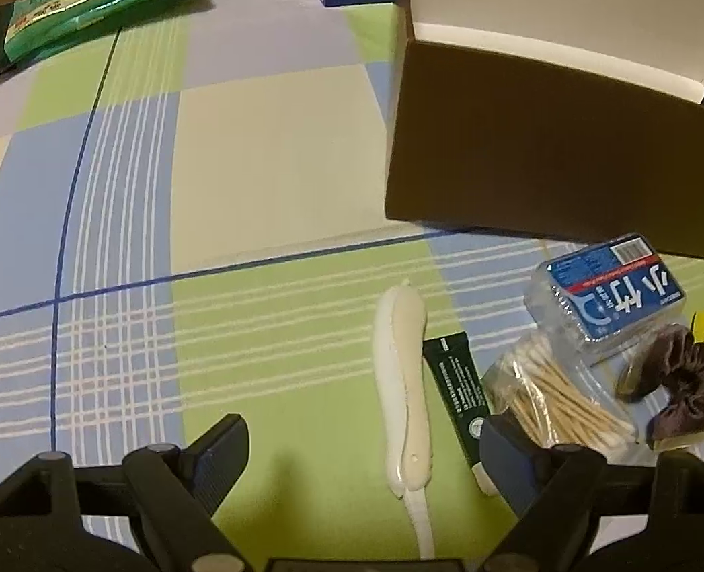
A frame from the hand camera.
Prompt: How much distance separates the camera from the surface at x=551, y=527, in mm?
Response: 67 mm

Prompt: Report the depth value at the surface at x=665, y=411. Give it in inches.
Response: 8.1 in

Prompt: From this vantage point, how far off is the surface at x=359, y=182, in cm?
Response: 30.3 cm

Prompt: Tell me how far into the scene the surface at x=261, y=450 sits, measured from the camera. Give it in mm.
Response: 216 mm

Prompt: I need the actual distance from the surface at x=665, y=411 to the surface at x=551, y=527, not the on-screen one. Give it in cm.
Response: 18.5 cm

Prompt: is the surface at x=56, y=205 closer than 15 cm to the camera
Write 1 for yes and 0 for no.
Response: 0

